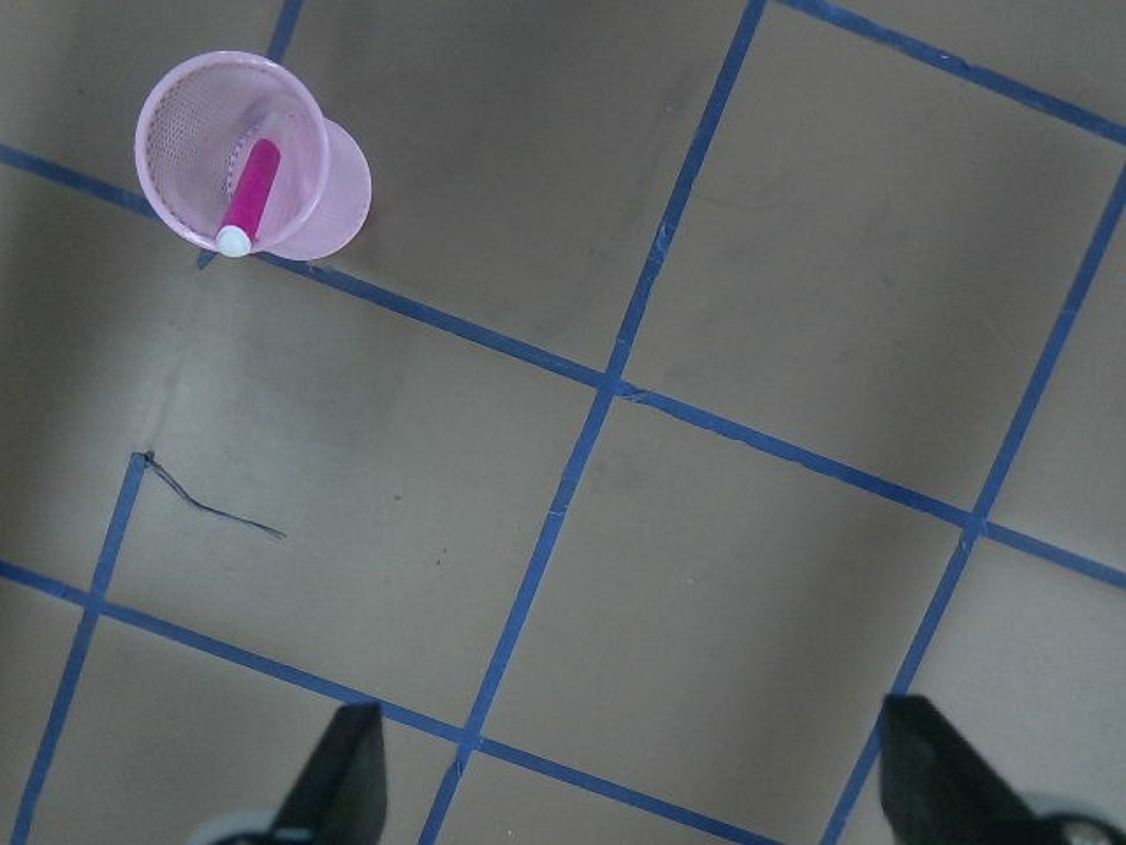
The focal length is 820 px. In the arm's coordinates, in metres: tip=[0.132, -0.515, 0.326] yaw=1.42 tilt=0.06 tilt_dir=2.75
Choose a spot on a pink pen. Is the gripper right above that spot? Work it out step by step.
Pink pen: pixel (236, 236)
Where the gripper would land: (580, 489)
Offset right in the image ≈ -0.155 m
Offset up in the image ≈ 0.132 m
Image right, in the arm's axes = (cos(yaw), sin(yaw)) = (cos(1.42), sin(1.42)) = (0.150, 0.989)
Image up, in the arm's axes = (-sin(yaw), cos(yaw)) = (-0.989, 0.150)
Move = offset right × image right + offset up × image up = -0.155 × (0.150, 0.989) + 0.132 × (-0.989, 0.150) = (-0.154, -0.133) m
Target = tip + move = (0.132, -0.515) + (-0.154, -0.133) = (-0.022, -0.648) m
Length of the move = √((-0.154)² + (-0.133)²) = 0.203 m
Lined up (within 0.02 m)? 0.203 ≥ 0.02, so no
